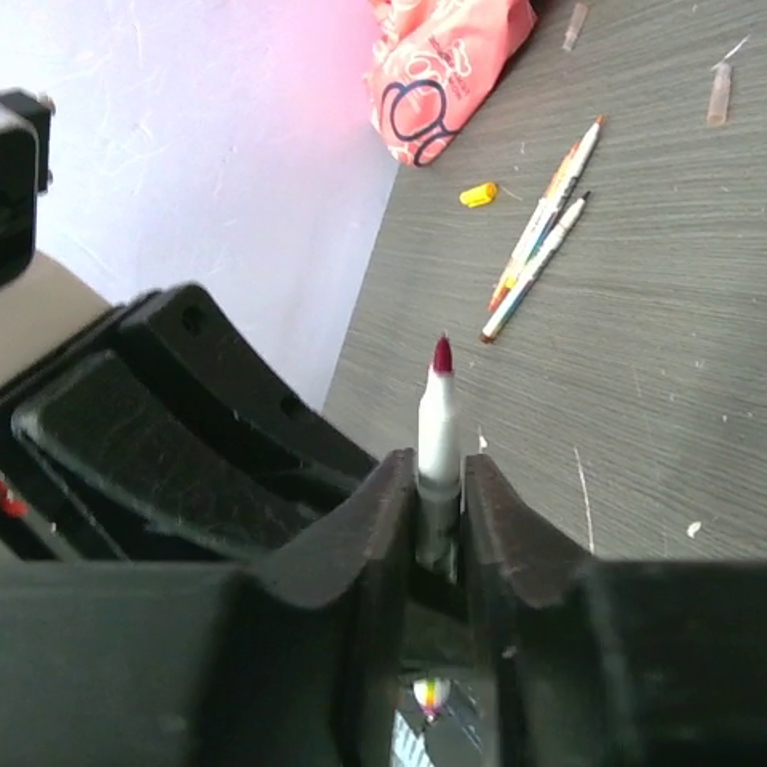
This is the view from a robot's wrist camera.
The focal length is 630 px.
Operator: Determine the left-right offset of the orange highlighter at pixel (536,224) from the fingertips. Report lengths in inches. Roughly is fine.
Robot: Right: 3 inches.
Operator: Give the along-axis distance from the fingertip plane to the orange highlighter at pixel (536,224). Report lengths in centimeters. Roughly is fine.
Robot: 31 centimeters.
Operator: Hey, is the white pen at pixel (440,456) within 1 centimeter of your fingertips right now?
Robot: No.
